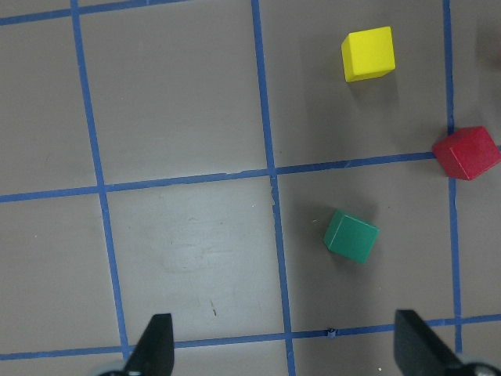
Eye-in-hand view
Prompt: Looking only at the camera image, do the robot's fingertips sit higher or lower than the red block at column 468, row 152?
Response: Lower.

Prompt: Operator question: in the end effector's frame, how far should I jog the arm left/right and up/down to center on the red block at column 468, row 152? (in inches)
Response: Right 9.7 inches, then up 2.8 inches.

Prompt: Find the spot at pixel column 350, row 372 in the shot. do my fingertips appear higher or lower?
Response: Higher.

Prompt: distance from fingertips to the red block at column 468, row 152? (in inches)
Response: 15.2 inches.

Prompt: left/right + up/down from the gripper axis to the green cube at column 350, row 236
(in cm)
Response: Right 10.7 centimetres, then down 3.5 centimetres.

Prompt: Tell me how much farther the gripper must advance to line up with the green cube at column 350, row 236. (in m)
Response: 0.291 metres.

